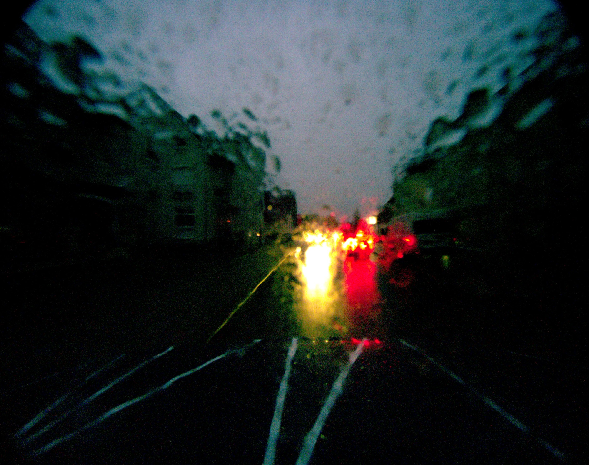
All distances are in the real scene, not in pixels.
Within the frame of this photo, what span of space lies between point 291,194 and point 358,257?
22.5m

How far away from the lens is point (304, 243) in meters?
32.4

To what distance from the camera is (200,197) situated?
54.4 feet

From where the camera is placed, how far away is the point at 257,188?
22996 millimetres

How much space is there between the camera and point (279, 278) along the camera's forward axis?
7.88 meters

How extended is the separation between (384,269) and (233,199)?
14.9 metres

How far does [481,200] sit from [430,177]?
21.0 feet

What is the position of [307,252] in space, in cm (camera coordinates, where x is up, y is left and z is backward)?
(-148, -93, -1694)

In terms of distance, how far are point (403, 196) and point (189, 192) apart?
2192 centimetres

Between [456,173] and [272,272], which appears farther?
[456,173]

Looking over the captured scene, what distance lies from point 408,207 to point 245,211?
55.0ft

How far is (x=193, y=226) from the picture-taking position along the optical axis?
16757 millimetres

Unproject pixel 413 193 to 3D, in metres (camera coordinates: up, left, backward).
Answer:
(4.22, -11.94, -20.97)

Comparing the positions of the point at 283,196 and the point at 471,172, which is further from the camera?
the point at 283,196

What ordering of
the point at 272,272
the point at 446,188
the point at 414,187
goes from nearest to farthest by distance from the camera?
the point at 272,272 < the point at 446,188 < the point at 414,187

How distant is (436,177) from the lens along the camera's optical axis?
16.5 metres

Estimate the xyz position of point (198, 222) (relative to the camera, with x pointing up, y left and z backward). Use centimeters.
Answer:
(96, 785, -1666)

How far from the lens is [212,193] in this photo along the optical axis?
17143 mm

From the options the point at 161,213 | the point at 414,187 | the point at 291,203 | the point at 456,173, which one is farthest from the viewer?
the point at 291,203

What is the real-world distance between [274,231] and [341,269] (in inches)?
971

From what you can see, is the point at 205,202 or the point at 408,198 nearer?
the point at 205,202

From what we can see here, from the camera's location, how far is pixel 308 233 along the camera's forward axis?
47031 mm

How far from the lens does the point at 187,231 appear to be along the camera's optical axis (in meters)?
16.8
